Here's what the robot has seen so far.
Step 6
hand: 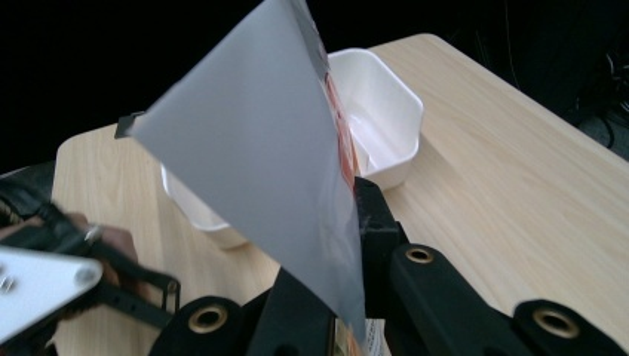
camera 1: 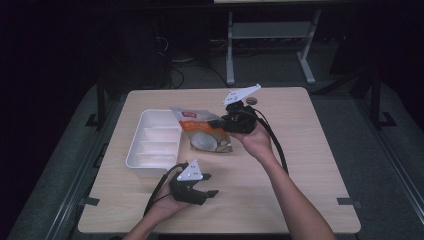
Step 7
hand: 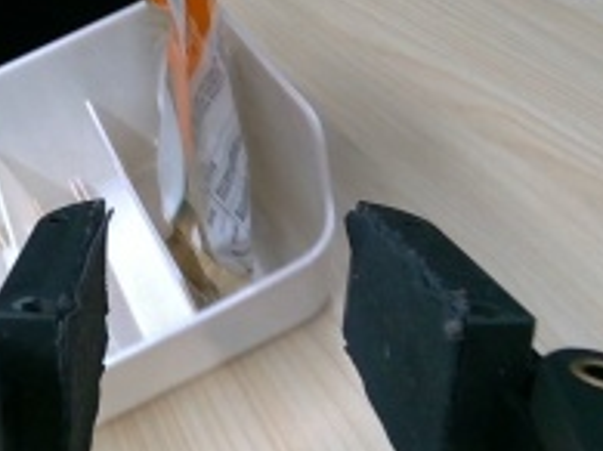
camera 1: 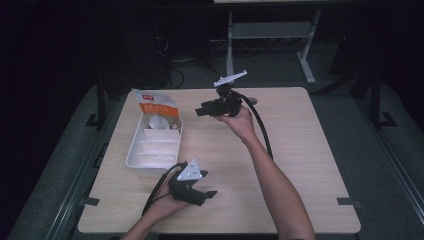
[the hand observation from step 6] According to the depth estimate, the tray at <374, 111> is 37.9cm from the camera.
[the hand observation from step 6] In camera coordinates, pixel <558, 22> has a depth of 104.1cm.
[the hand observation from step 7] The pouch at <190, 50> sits 23.5cm from the camera.
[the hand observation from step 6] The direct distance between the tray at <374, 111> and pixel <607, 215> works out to 25.1cm.
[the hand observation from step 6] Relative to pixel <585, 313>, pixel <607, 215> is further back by 5.4cm.
